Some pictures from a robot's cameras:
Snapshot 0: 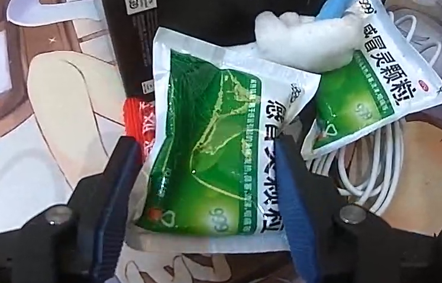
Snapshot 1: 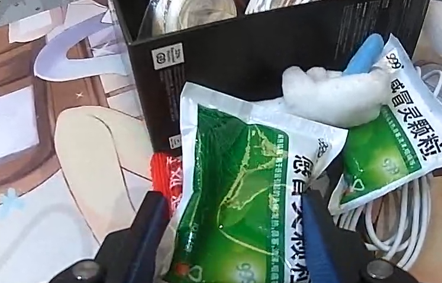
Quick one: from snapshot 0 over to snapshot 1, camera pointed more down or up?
up
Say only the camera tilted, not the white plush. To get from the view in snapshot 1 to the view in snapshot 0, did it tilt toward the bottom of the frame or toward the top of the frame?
toward the bottom of the frame
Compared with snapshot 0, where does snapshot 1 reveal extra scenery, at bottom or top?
top
